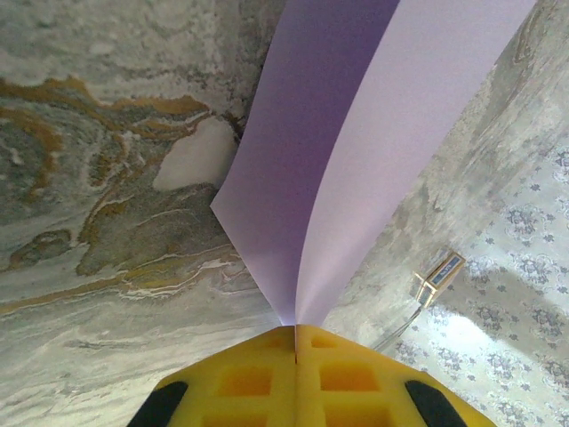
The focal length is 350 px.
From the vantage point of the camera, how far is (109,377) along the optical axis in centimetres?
10.1

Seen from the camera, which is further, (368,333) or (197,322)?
(368,333)

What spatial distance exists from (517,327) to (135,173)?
710 millimetres

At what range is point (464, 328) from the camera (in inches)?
25.66

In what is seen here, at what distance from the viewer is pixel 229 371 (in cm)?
7.0

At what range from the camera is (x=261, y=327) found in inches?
6.29

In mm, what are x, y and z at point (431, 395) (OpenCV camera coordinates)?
(24, 30, 58)

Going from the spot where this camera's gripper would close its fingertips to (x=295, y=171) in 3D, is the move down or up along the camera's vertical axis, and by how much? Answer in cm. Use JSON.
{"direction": "up", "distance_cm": 4.6}

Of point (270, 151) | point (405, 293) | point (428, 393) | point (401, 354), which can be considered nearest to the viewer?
point (428, 393)

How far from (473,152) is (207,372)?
8.36 inches

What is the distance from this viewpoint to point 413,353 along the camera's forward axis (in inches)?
28.04

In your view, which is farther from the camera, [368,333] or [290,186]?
[368,333]

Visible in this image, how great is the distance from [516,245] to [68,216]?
0.689 m

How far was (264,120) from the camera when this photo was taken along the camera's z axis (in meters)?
0.078

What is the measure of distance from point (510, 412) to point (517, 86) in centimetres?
64.0

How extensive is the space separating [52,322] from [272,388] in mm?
50

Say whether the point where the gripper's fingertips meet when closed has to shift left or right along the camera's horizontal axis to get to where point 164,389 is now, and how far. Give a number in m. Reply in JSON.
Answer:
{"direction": "left", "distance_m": 0.023}

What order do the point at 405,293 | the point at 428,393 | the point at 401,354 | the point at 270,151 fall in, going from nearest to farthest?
the point at 428,393, the point at 270,151, the point at 405,293, the point at 401,354

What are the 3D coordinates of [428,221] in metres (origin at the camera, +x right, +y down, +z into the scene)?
(0.100, 0.006, 0.251)

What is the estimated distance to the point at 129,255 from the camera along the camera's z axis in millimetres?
77

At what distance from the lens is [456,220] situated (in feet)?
1.066

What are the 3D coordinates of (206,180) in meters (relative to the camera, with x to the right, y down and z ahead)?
(-0.018, -0.008, 0.078)

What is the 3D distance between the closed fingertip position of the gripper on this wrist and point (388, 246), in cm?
14.2

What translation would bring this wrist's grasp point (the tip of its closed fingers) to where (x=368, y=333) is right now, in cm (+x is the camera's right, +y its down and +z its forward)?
(9.0, 10.1, 30.4)

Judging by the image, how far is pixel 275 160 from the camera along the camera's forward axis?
0.084 metres
